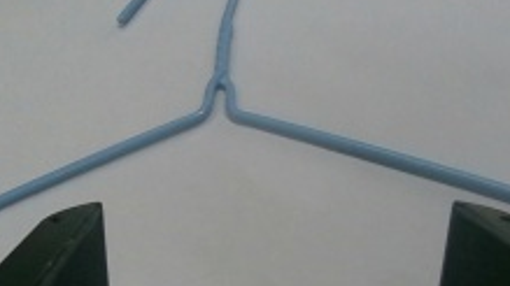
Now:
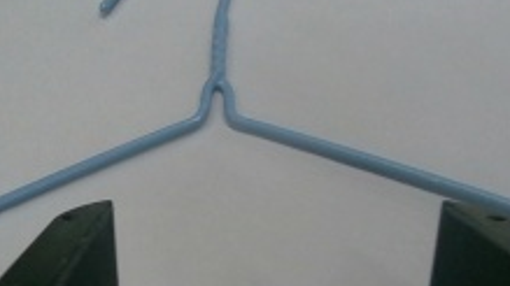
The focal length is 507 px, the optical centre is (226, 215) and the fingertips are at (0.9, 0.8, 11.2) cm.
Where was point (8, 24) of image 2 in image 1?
[37, 36]
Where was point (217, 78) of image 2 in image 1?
[220, 77]
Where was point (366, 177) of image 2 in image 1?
[358, 164]
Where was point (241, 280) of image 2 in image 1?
[236, 258]
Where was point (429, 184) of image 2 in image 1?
[419, 169]
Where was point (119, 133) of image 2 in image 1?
[130, 128]
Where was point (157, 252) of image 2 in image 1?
[159, 233]
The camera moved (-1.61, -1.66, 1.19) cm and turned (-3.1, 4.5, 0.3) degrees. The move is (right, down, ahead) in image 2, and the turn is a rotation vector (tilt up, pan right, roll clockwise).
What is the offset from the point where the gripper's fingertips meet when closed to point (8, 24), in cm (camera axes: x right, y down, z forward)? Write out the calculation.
In image 1: (37, 36)
Lens distortion: small
Without the rotation = (37, 36) rotated by (3.1, -4.5, -0.3) degrees = (-16, -1)
Disparity in y = -1 - 24 = -25 px
Pixels from centre = -1 - 215 = -216 px
Depth = (focal length × move down - pixels from centre × move ahead) / disparity = (507 × (-1.66) - (-216) × 1.19) / (-25) = (-841.62 - (-257.04)) / (-25) = -584.58 / (-25) = 23.4 cm
Right of the camera = (x - centre x) × depth / focal length = (8 - 226) × 23.4 / 507 = -10.1 cm
Down from the camera = (y - centre y) × depth / focal length = (24 - 215) × 23.4 / 507 = -8.8 cm
Offset = (right, down, depth) - fingertips = (-10.1, -8.8, 23.4) - (0.9, 0.8, 11.2) = (-11.0, -9.6, 12.2) cm
Between the fingers? no
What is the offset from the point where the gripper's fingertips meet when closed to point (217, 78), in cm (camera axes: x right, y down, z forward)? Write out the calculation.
In image 1: (220, 77)
Lens distortion: small
Without the rotation = (220, 77) rotated by (3.1, -4.5, -0.3) degrees = (179, 47)
Disparity in x = 179 - 217 = -38 px
Pixels from centre = 179 - 226 = -47 px
Depth = (focal length × move right - pixels from centre × move ahead) / disparity = (507 × (-1.61) - (-47) × 1.19) / (-38) = (-816.27 - (-55.93)) / (-38) = -760.34 / (-38) = 20.0 cm
Right of the camera = (x - centre x) × depth / focal length = (217 - 226) × 20.0 / 507 = -0.4 cm
Down from the camera = (y - centre y) × depth / focal length = (78 - 215) × 20.0 / 507 = -5.4 cm
Offset = (right, down, depth) - fingertips = (-0.4, -5.4, 20.0) - (0.9, 0.8, 11.2) = (-1.3, -6.2, 8.8) cm
Between the fingers? no
